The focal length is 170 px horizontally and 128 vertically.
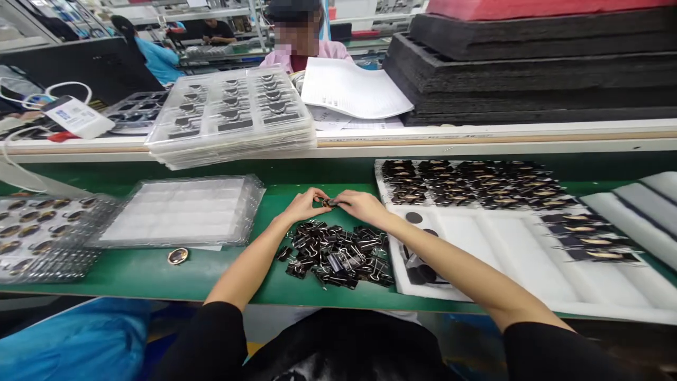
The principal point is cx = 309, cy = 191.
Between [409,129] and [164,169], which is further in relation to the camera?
[164,169]

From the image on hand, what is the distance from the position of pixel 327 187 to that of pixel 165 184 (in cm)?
49.3

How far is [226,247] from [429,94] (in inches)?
22.57

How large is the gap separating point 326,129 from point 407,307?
0.500 m

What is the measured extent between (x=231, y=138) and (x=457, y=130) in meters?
0.367

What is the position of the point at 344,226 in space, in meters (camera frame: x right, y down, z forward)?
(0.091, 0.123, 0.437)

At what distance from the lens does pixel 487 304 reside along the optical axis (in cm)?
24.1

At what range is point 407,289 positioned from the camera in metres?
0.309

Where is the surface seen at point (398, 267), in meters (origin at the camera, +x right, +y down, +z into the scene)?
(0.181, 0.205, 0.337)

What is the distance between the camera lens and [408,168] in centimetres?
48.5

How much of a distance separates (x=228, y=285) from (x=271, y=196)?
0.310 metres

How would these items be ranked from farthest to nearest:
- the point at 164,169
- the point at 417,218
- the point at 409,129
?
the point at 164,169
the point at 417,218
the point at 409,129

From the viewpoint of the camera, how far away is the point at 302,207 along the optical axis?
424 millimetres

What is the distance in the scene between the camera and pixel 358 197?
360 millimetres

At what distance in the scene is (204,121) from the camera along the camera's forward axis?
24.0cm

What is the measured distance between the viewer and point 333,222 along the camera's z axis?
447 millimetres

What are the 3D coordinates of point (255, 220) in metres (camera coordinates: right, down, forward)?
(-0.152, 0.110, 0.468)

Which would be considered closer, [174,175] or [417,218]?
[417,218]

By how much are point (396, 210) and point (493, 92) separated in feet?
1.037

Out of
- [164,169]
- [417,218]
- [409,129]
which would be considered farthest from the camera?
[164,169]

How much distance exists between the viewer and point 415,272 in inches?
13.17

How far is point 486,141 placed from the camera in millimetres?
279
